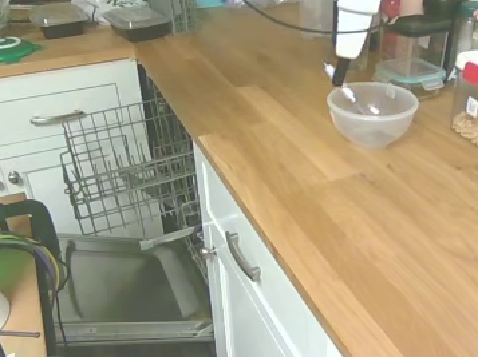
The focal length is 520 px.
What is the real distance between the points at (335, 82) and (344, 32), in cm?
14.2
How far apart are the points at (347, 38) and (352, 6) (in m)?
0.051
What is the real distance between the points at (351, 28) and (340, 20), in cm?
2.1
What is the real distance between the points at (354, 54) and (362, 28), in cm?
4.5
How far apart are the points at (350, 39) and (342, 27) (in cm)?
2.3
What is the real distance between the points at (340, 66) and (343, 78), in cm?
3.0
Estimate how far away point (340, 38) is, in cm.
81.2
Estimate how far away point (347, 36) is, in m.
0.810
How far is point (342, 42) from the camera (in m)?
0.817
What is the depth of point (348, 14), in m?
0.798
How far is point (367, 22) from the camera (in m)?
0.797
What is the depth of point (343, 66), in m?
0.900
